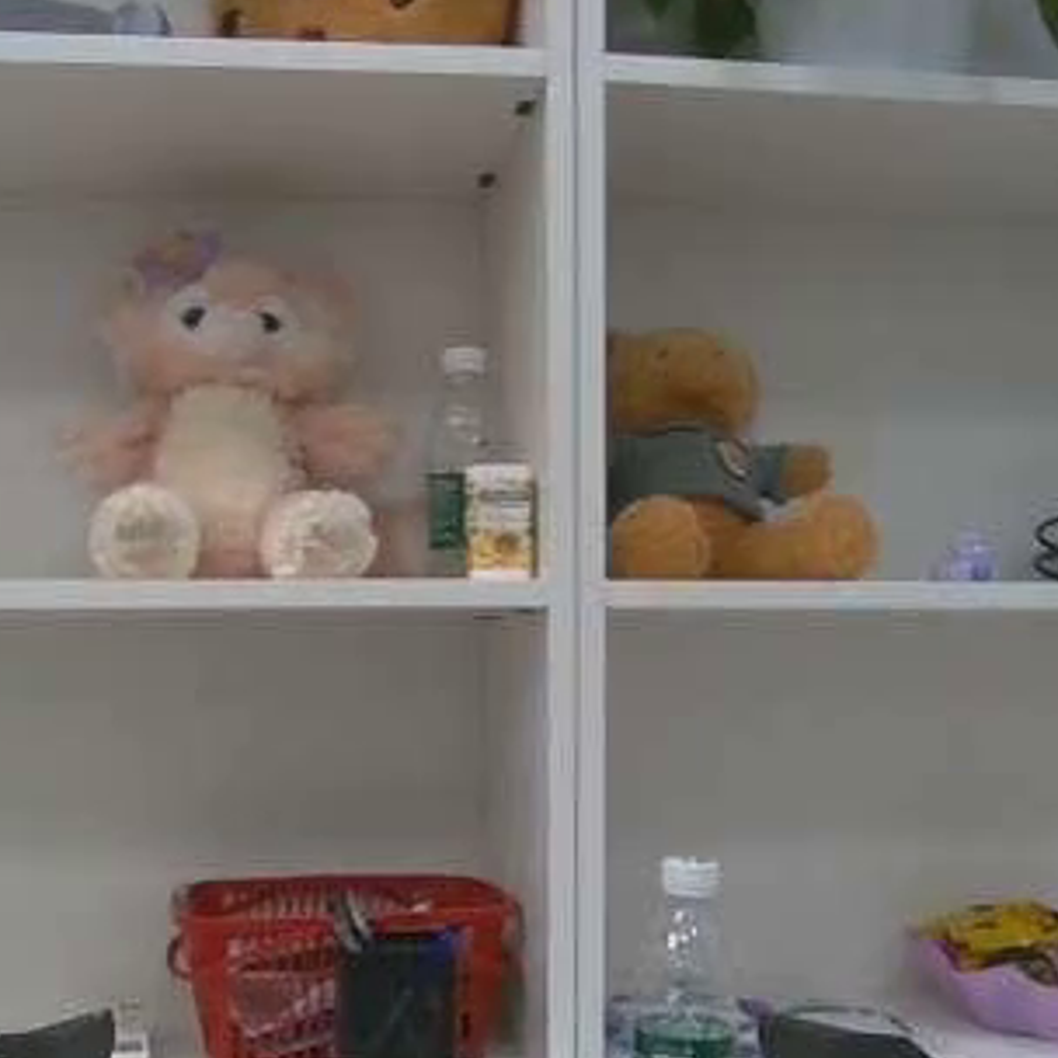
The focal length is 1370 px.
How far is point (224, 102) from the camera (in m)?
0.917
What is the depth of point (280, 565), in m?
0.918
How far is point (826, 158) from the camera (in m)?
1.030
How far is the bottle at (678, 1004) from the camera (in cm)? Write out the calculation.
Real span ≈ 5.3 cm
Endpoints: (638, 1004), (732, 1004)
Span in the image = 732 - 638 = 94 px
Distance = focal length × real span / span in the image = 1370 × 5.3 / 94 = 77.2 cm
